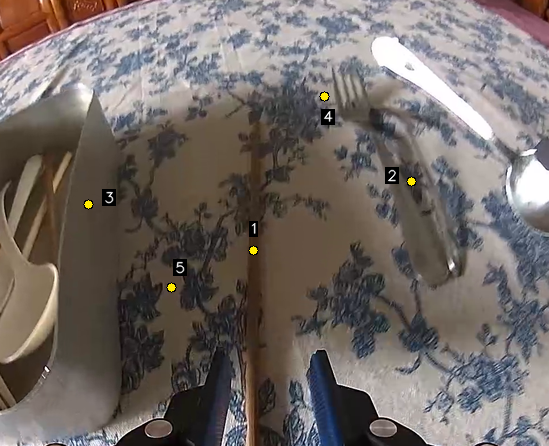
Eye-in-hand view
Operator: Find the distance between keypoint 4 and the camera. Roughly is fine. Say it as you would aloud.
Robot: twenty-six centimetres
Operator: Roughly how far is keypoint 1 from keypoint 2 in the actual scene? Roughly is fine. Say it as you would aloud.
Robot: ten centimetres
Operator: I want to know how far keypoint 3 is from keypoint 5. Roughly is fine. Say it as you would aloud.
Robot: six centimetres
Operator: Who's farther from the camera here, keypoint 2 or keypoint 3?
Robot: keypoint 2
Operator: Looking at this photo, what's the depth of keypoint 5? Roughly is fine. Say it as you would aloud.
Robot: seventeen centimetres
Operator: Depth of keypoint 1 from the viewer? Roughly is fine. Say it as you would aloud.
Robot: eighteen centimetres
